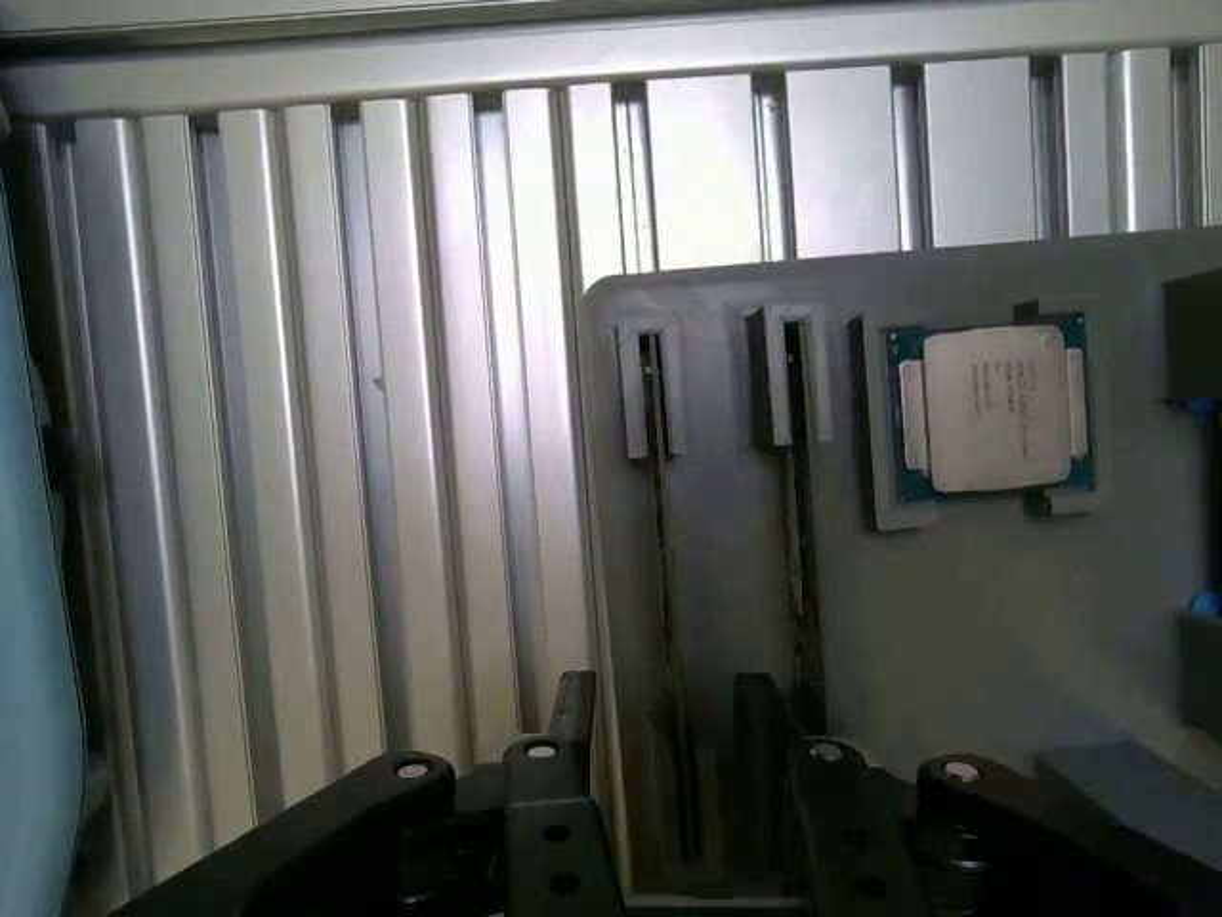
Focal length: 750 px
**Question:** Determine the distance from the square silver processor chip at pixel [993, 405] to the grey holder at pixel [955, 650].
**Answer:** ~2.8 inches

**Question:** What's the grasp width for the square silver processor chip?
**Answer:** ~1.5 inches

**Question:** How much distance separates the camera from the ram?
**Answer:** ~8.2 inches

